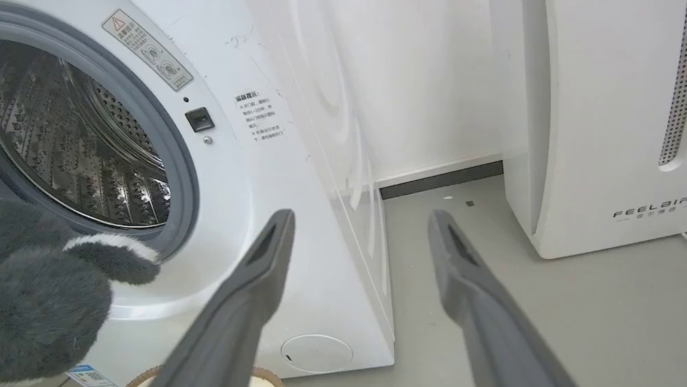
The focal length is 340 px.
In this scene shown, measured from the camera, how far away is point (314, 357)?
539 millimetres

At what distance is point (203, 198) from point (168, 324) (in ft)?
0.787

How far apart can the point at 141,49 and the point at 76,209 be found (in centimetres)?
37.2

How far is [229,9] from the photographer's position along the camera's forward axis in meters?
0.274

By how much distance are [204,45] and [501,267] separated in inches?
25.13

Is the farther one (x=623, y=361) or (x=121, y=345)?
(x=121, y=345)

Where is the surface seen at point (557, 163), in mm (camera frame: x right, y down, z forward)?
(324, -45, 500)

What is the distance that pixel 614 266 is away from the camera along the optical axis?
58.3cm

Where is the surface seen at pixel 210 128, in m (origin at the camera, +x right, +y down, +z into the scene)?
(-0.136, -0.067, 0.350)

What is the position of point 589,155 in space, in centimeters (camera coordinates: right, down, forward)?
(36.6, -5.7, 48.7)

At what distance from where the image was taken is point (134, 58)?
12.58 inches

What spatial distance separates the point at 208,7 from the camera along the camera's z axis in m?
0.274

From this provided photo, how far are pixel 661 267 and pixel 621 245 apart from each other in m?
0.068

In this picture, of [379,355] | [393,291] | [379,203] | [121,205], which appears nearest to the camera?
[379,355]

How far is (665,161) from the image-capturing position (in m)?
0.484

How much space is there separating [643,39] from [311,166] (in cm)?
43.3

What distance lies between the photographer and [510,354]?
0.068 meters

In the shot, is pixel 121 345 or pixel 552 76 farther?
pixel 121 345

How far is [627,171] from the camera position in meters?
0.497

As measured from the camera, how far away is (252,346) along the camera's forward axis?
0.244ft

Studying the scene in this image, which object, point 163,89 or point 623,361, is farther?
point 623,361

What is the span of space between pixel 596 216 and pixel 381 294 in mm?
391

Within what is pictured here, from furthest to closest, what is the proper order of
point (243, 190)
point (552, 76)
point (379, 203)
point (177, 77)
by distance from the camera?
point (379, 203), point (552, 76), point (243, 190), point (177, 77)
